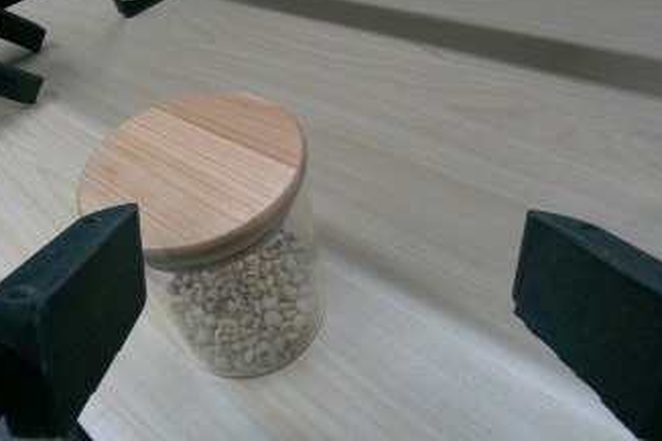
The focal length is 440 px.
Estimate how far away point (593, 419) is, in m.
0.144
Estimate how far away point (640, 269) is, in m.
0.069
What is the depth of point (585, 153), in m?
0.223
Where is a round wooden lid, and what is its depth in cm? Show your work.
Pixel: (204, 161)
Opposite edges: (80, 210), (304, 154)
Span in the image = sqrt((304 - 80)^2 + (210 - 154)^2) = 231 px
True span ≈ 6.4 cm
Depth = focal length * true span / span in the image = 440 * 6.4 / 231 = 12.2 cm
